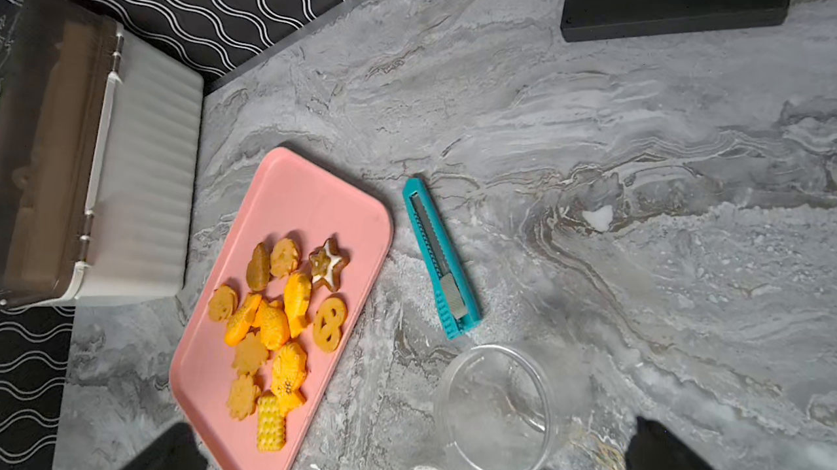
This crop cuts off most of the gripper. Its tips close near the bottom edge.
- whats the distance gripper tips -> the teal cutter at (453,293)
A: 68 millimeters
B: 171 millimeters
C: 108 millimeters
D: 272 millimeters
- D
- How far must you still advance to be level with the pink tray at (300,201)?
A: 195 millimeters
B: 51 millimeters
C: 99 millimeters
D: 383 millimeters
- D
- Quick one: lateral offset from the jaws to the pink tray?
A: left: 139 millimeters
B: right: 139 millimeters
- A
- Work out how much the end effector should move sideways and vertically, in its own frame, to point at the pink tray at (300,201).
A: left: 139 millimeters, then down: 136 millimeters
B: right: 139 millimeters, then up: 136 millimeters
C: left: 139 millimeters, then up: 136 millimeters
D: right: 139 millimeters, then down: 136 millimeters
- A
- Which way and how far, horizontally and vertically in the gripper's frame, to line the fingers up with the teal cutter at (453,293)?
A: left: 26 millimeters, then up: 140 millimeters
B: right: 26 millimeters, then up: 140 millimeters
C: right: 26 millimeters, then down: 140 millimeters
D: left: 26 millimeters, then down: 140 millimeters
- C
